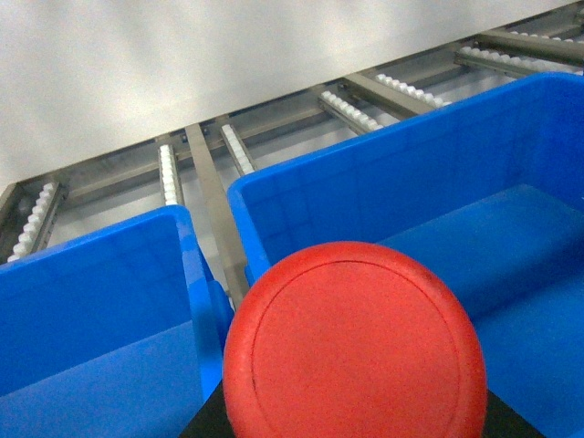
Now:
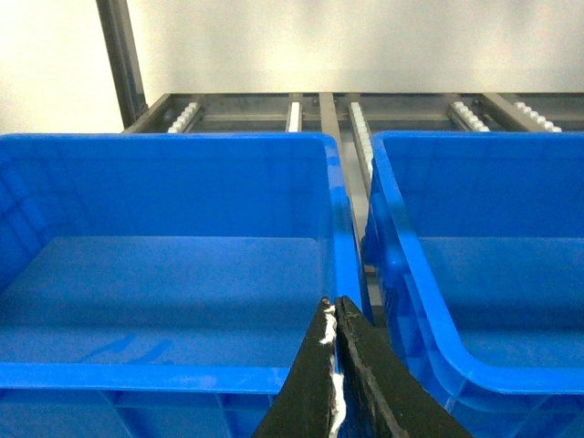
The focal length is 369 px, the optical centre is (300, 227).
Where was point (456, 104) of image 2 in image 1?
[324, 94]
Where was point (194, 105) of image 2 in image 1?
[51, 186]
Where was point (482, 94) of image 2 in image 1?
[344, 77]
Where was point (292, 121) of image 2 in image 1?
[164, 169]
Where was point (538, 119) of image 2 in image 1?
[401, 87]
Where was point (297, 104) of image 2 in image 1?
[165, 147]
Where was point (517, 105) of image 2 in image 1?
[379, 78]
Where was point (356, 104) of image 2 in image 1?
[227, 127]
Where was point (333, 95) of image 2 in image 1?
[200, 125]
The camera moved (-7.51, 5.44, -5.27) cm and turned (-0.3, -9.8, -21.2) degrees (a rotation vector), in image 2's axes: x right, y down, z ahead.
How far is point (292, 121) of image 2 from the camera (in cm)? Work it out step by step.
In image 1: (164, 169)
Lens distortion: small
Corrected for the turn = (164, 169) rotated by (0.3, 9.8, 21.2) degrees = (259, 137)
Parallax in x = 259 − 292 = -33 px
Pixels from centre = 259 − 300 = -41 px
Depth = (focal length × move right − pixels from centre × move ahead) ÷ parallax = (369 × (-7.51) − (-41) × (-5.27)) ÷ (-33) = (-2771.19 − 216.07) ÷ (-33) = -2987.26 ÷ (-33) = 90.5 cm
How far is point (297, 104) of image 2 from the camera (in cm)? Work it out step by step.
In image 1: (165, 147)
Lens distortion: small
Corrected for the turn = (165, 147) rotated by (0.3, 9.8, 21.2) degrees = (268, 118)
Parallax in x = 268 − 297 = -29 px
Pixels from centre = 268 − 300 = -32 px
Depth = (focal length × move right − pixels from centre × move ahead) ÷ parallax = (369 × (-7.51) − (-32) × (-5.27)) ÷ (-29) = (-2771.19 − 168.64) ÷ (-29) = -2939.83 ÷ (-29) = 101.4 cm
